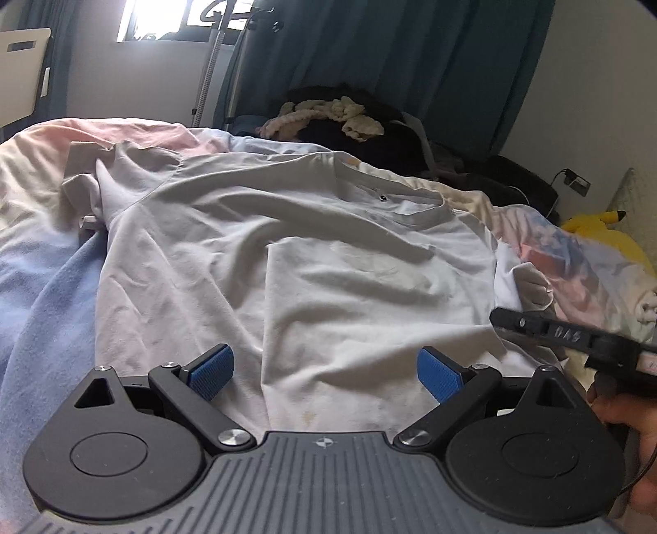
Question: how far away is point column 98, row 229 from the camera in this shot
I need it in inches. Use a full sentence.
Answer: The distance from the camera to point column 98, row 229 is 7.7 inches.

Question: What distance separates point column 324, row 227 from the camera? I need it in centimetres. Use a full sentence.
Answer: In this image, the depth of point column 324, row 227 is roughly 30.2 centimetres.

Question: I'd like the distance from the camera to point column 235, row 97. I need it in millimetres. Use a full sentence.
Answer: Point column 235, row 97 sits 1041 millimetres from the camera.

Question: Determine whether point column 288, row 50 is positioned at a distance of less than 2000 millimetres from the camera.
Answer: Yes

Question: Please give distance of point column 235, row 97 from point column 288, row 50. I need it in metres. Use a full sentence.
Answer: The estimated distance from point column 288, row 50 to point column 235, row 97 is 0.419 metres.

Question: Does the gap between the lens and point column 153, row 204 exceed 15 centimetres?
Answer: Yes

